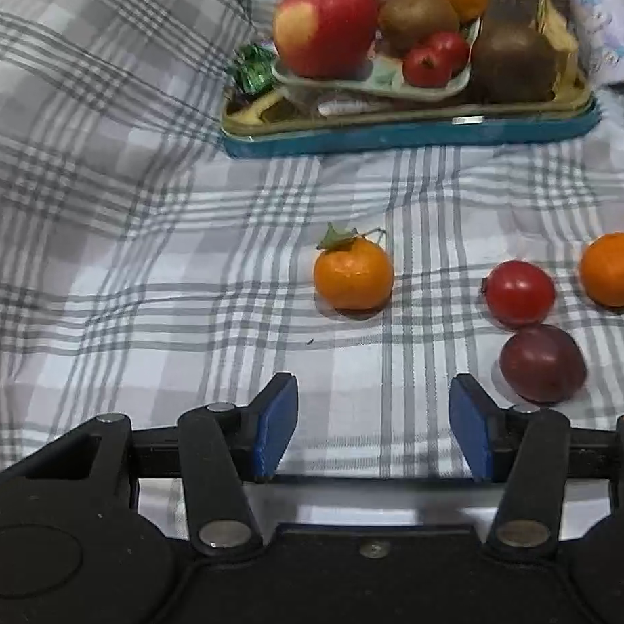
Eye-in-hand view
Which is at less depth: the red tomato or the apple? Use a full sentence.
Of the apple and the red tomato, the one nearer the lens is the red tomato.
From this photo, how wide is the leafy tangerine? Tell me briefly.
The leafy tangerine is approximately 4.3 cm in width.
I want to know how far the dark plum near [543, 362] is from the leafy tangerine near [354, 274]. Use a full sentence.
Going straight from the dark plum to the leafy tangerine covers 10.3 cm.
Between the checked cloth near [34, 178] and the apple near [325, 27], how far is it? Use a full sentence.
The estimated distance from the checked cloth to the apple is 22.4 cm.
